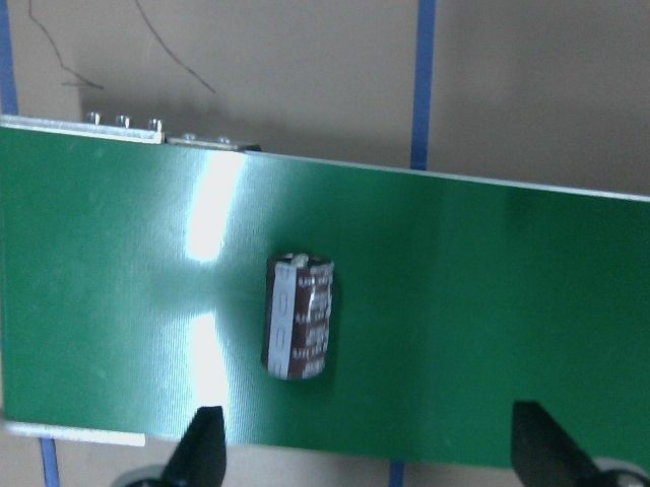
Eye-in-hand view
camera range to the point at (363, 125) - 11.1 inches
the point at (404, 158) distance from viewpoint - 11.3 inches
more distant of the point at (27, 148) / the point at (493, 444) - The point at (493, 444)
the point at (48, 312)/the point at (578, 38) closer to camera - The point at (48, 312)
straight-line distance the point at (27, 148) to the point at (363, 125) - 6.9 inches
